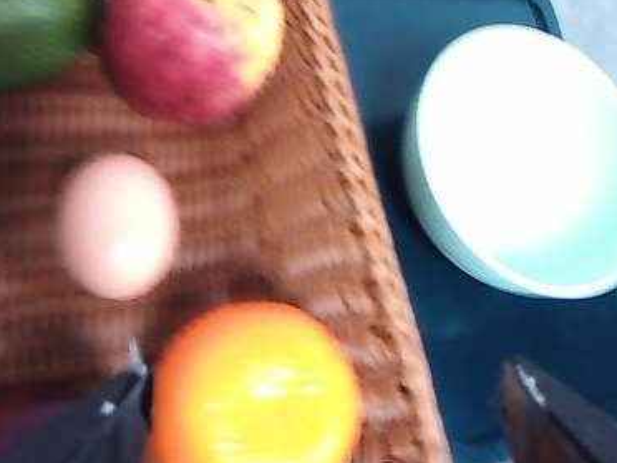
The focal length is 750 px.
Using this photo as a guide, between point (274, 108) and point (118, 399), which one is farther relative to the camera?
point (274, 108)

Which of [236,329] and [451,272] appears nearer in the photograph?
[236,329]

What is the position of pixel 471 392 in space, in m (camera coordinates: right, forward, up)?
(0.081, 0.376, -0.080)

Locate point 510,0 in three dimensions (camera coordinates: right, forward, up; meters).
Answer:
(0.127, 0.466, 0.145)

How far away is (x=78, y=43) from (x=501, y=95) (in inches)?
8.83

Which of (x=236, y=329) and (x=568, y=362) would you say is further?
(x=568, y=362)

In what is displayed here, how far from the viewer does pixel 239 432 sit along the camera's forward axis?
0.262m

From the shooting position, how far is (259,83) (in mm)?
320

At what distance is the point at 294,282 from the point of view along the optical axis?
1.096 feet

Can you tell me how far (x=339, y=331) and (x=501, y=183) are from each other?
154mm

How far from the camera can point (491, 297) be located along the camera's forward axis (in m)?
0.399

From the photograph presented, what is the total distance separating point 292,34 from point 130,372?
0.241m

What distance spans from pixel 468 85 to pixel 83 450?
1.084 feet

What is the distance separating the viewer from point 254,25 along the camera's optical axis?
0.979ft

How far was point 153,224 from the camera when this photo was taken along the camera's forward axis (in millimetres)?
291

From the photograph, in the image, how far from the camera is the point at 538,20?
1.541ft

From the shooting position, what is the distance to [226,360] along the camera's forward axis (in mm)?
269

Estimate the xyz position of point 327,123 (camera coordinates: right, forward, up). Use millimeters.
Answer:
(8, 322, 46)

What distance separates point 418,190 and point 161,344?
135 mm

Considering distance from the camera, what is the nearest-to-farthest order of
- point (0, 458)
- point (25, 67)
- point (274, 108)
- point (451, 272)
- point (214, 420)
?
1. point (0, 458)
2. point (214, 420)
3. point (25, 67)
4. point (274, 108)
5. point (451, 272)

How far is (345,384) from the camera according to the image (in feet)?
0.919

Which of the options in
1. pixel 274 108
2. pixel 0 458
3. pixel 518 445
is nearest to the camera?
pixel 0 458

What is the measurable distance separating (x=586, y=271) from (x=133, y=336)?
8.59 inches
